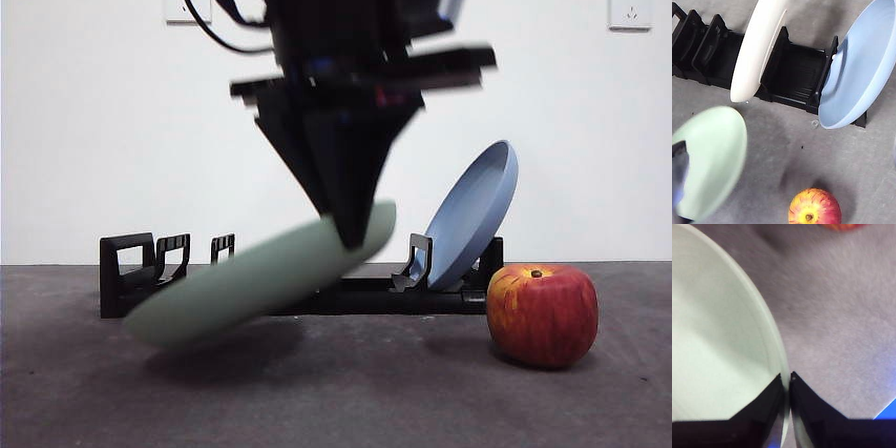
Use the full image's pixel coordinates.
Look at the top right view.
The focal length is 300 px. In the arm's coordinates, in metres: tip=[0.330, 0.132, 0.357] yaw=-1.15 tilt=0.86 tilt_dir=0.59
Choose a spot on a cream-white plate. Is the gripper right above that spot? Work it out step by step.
Cream-white plate: at (759, 37)
Where the gripper would land: (835, 214)
Offset right in the picture ≈ -0.072 m
Offset up in the picture ≈ 0.186 m
Picture right, in the arm's axes = (cos(yaw), sin(yaw)) = (cos(-1.15), sin(-1.15)) = (0.408, -0.913)
Picture up, in the arm's axes = (-sin(yaw), cos(yaw)) = (0.913, 0.408)
Move = offset right × picture right + offset up × picture up = -0.072 × (0.408, -0.913) + 0.186 × (0.913, 0.408) = (0.140, 0.142) m
Goal = tip + move = (0.330, 0.132) + (0.140, 0.142) = (0.470, 0.274) m
Distance to move = √(0.140² + 0.142²) = 0.199 m
Lined up (within 0.02 m)? 0.199 ≥ 0.02, so no
